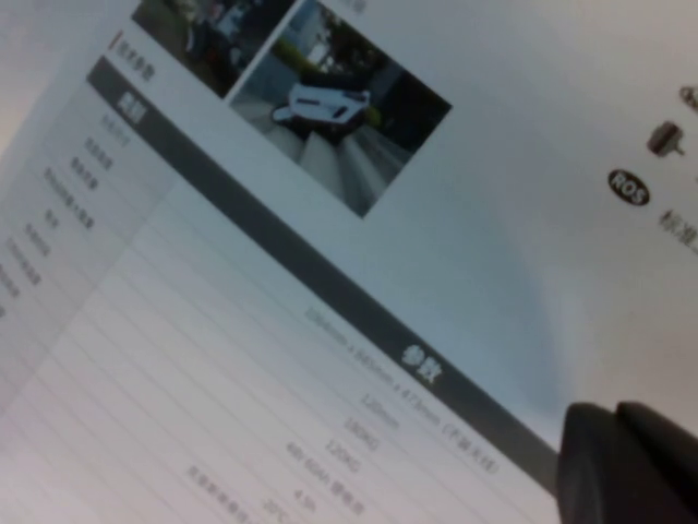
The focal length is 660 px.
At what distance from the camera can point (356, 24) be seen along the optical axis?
154 mm

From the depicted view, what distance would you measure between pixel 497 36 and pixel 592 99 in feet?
0.081

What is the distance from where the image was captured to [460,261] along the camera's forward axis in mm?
147

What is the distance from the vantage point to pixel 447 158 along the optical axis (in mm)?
148

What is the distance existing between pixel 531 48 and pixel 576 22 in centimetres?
1.0

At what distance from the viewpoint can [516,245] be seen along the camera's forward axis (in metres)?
0.145

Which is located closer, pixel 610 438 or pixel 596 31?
pixel 610 438

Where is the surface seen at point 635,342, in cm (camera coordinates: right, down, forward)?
(6.0, 1.4, 13.9)

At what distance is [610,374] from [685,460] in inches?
1.83

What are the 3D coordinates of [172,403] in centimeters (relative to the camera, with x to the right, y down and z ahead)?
(-4.2, 3.1, 16.1)

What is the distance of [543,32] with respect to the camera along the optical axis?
0.144m

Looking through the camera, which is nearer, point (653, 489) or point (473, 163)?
point (653, 489)

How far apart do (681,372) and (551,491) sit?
3.6 centimetres

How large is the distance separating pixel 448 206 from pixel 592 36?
46 millimetres

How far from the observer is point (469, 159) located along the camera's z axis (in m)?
0.147

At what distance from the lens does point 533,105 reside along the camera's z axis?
0.474 feet

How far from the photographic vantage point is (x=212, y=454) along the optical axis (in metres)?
0.157

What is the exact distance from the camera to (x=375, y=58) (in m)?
0.153

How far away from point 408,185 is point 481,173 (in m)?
0.016

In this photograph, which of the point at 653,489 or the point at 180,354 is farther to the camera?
the point at 180,354

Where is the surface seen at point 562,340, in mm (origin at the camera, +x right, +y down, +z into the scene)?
(46, 14, 142)
